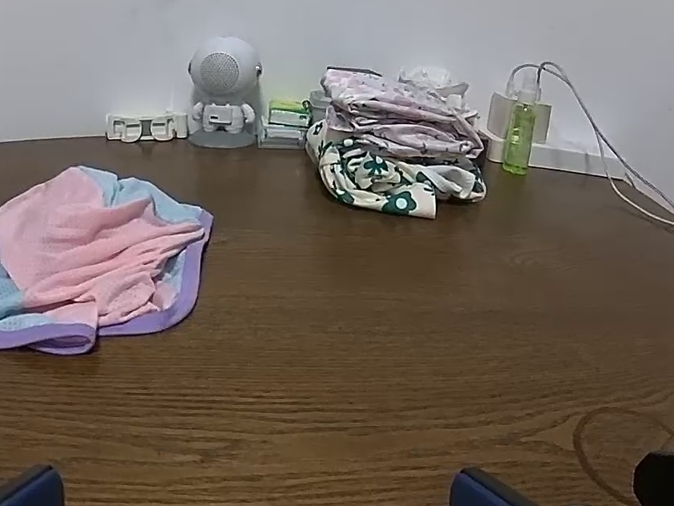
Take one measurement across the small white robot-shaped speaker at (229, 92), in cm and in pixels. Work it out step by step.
Physical size ≈ 7.5 cm
Edge pixels: (193, 92), (256, 92)
Apparent size = 256 − 193 = 63 px
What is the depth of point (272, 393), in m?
0.31
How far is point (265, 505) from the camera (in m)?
0.24
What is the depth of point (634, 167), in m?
0.74
